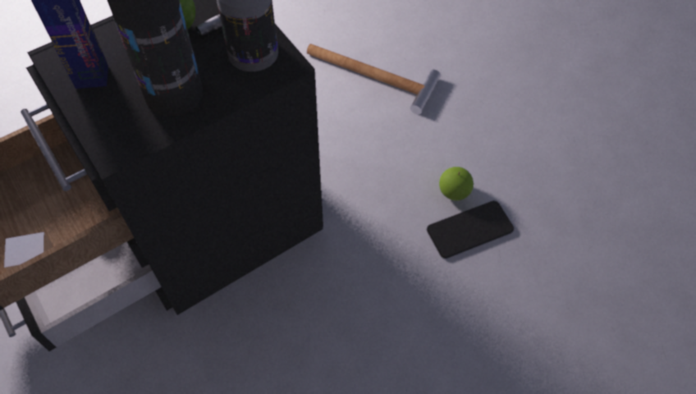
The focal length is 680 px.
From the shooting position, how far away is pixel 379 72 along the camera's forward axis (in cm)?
147.1

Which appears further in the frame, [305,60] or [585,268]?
[585,268]

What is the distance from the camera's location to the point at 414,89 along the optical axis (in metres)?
1.454

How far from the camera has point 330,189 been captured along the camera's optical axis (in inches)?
52.96

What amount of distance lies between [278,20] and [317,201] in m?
0.578

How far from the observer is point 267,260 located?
4.121 ft

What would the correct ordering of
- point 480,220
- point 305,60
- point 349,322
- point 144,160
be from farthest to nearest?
point 480,220
point 349,322
point 305,60
point 144,160

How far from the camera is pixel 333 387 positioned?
1.142m

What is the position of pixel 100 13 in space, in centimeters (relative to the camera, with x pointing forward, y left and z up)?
(159.4, 57.7, 42.7)

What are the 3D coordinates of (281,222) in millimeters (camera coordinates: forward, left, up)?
(1181, 115, -45)

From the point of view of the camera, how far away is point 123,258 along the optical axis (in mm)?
1155

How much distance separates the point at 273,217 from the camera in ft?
3.782

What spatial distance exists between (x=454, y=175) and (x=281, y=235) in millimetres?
346

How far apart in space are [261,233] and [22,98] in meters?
0.678

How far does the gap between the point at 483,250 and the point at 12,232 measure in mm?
793

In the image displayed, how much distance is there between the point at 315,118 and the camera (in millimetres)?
1007

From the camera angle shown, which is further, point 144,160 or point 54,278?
point 54,278

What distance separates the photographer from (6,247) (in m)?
0.936

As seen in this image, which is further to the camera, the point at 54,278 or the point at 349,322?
the point at 349,322

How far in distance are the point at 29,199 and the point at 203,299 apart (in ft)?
1.136

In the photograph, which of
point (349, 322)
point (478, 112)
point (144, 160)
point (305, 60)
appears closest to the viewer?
point (144, 160)

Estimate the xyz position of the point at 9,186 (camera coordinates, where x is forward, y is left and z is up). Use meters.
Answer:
(1.025, 0.507, 0.015)

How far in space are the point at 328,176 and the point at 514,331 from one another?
460mm
